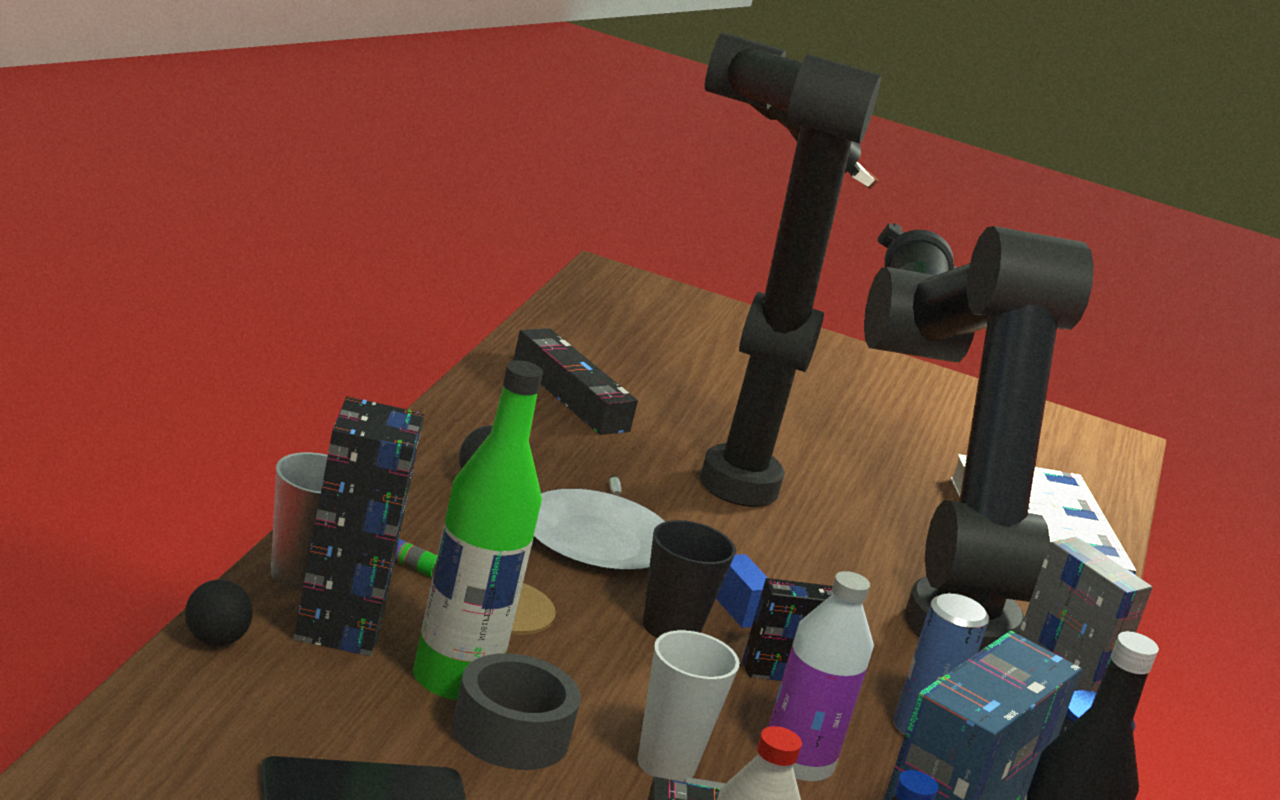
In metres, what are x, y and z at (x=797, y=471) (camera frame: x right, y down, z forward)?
(0.177, 0.080, 2.413)

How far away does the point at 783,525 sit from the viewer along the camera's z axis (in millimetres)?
2283

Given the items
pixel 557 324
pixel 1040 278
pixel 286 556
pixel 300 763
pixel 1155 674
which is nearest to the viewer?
pixel 300 763

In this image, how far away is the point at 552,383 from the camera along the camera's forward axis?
2448 millimetres

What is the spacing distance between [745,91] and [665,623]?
0.623 m

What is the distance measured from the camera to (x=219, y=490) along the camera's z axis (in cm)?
352.7

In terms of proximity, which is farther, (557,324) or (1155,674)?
(1155,674)

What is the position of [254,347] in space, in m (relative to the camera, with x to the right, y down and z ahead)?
(-0.728, -0.099, 4.051)

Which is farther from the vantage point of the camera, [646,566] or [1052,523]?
[1052,523]

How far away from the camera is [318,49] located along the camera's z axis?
5846 mm

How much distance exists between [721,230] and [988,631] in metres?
3.222

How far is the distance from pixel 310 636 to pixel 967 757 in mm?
589

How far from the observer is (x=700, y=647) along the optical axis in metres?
1.813

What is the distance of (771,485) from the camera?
2300 mm

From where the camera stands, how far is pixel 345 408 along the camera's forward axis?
1825mm

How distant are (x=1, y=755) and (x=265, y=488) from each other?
0.878 meters

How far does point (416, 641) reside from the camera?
1.911 metres
